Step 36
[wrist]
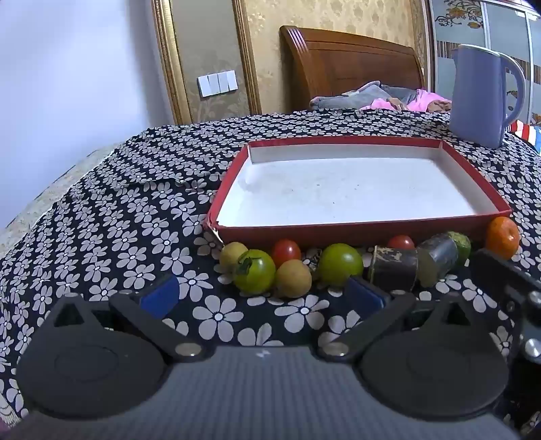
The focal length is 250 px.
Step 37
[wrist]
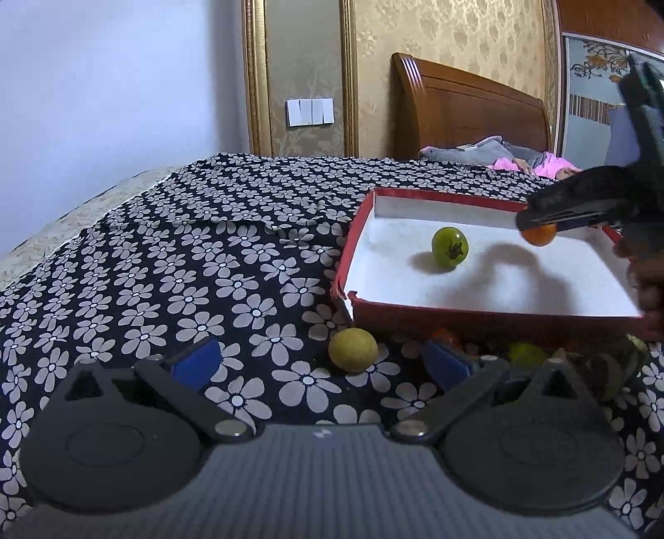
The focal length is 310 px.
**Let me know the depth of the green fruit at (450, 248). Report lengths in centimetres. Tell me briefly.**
Somewhere near 24.2 cm.

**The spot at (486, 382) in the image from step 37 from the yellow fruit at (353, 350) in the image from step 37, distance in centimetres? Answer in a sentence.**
The distance is about 9.3 cm.

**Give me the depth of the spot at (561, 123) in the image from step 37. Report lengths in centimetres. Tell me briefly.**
Around 221.0 cm.

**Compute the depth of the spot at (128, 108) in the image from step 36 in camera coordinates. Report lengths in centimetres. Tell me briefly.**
Somewhere near 83.0 cm.

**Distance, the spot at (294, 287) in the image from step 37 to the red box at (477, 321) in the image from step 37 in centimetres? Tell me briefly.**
Somewhere around 13.7 cm.

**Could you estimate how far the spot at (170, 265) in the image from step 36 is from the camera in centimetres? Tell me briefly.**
21.9 cm or so.

